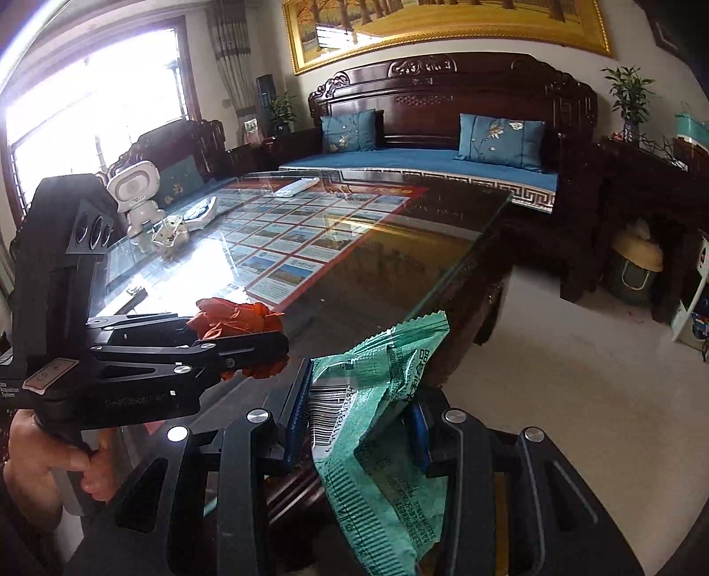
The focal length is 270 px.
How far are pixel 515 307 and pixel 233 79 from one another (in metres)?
2.862

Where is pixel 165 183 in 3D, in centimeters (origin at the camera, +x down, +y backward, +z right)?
(-90.8, -164.5, -148.5)

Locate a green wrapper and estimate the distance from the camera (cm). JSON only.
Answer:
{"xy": [377, 426], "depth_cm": 8.6}

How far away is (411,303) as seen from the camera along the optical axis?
0.304m

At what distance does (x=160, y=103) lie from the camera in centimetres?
151.3

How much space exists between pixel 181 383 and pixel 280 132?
2598mm

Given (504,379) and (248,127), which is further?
(248,127)

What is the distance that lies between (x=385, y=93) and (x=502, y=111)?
820mm

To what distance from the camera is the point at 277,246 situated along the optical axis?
477mm

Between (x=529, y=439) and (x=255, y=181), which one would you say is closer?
(x=529, y=439)

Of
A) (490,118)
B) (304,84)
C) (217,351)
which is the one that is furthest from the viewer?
(304,84)

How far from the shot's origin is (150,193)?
0.864 metres

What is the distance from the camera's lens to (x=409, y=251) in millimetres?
394

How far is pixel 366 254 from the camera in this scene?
404mm

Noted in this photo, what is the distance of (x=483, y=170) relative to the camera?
103.8 centimetres

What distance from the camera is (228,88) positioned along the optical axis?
1.824 m

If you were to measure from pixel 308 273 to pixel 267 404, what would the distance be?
0.311m

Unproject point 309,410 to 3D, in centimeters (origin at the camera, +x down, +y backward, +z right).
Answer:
(4.2, -9.6, -1.7)
